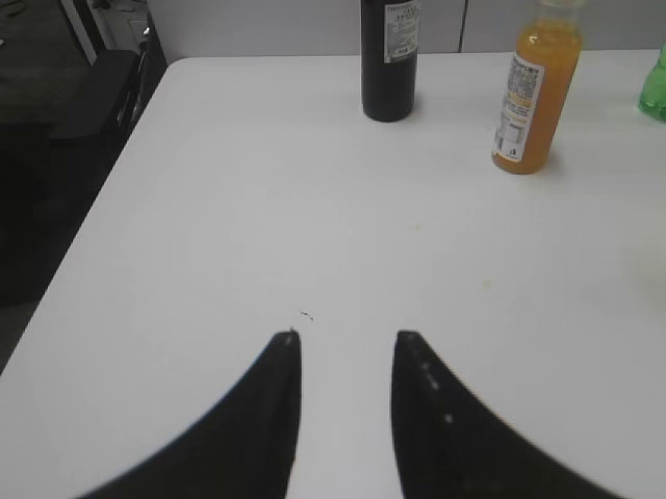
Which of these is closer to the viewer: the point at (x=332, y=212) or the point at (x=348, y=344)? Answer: The point at (x=348, y=344)
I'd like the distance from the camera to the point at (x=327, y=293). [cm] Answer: 42.3 cm
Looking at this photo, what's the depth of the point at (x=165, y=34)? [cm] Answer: 67.3 cm
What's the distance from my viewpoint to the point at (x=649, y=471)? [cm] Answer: 31.8 cm
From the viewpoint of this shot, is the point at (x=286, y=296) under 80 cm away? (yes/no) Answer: Yes
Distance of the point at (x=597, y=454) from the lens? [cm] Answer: 32.7 cm
